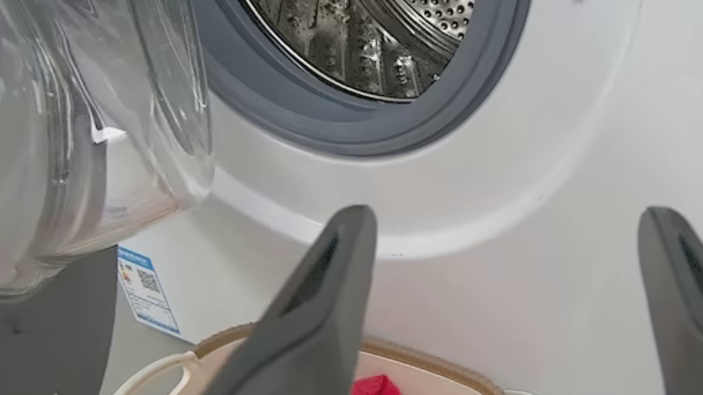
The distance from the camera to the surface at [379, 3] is eight hundred fifty-six millimetres.
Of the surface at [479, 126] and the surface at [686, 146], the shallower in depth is the surface at [686, 146].
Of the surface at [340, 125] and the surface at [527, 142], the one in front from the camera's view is the surface at [527, 142].
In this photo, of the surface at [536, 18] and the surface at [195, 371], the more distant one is the surface at [195, 371].
